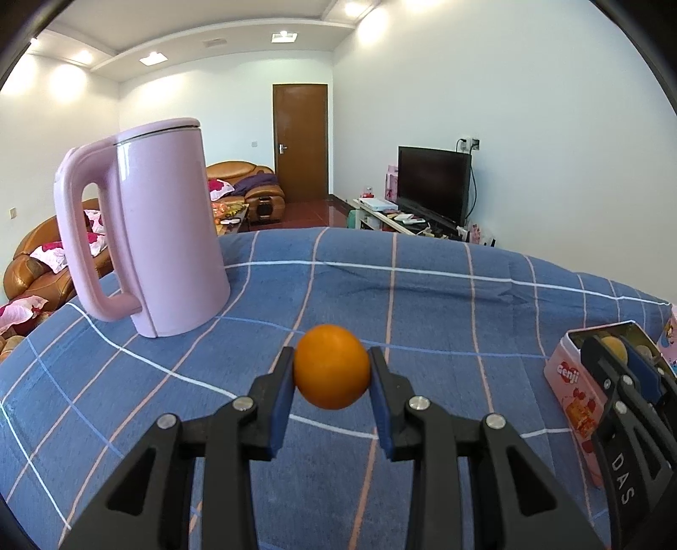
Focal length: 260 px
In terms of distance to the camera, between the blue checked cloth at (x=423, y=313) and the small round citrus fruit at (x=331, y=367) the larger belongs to the blue checked cloth.
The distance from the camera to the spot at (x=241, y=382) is 190 millimetres.
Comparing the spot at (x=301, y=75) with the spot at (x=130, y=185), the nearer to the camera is the spot at (x=130, y=185).
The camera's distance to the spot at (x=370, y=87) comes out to 2274 millimetres.
